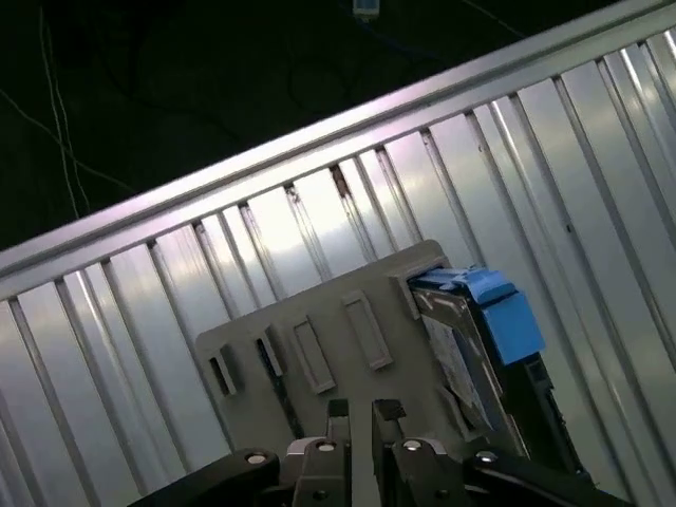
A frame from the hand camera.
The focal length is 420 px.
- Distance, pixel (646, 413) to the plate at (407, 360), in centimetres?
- The Euclidean distance from pixel (646, 413) to the plate at (407, 360) measures 20.3cm.
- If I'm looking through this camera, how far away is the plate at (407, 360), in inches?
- The camera is separated from the plate at (407, 360) by 12.8in.
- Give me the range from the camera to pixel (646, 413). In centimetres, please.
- Looking through the camera, pixel (646, 413) is about 33.6cm away.
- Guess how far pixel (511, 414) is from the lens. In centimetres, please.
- Looking through the camera, pixel (511, 414) is about 18.1cm away.
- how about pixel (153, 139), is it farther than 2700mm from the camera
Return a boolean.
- false
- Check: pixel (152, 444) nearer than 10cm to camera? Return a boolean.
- false
